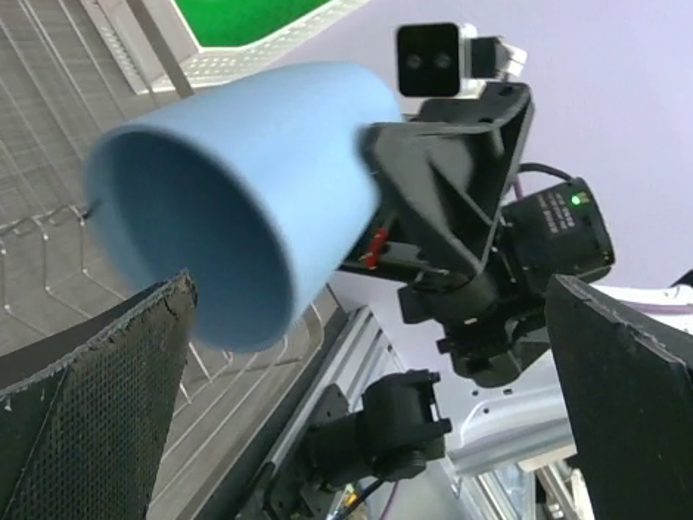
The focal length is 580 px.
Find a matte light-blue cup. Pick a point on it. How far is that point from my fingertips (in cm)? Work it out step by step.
Where the fingertips would meet: at (376, 285), depth ~ 14.9 cm
Matte light-blue cup: at (242, 187), depth ~ 14.2 cm
Forward = object depth - fingertip depth = 14.2 - 14.9 = -0.7 cm
Right of the fingertips ~ -3.3 cm
Down from the fingertips ~ -2.5 cm
Straight-line distance = sqrt(forward**2 + right**2 + down**2) = sqrt((-0.7)**2 + (-3.3)**2 + (-2.5)**2) = 4.2 cm
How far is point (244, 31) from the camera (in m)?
0.701
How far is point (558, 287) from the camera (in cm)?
14.2
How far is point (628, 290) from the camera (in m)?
0.457
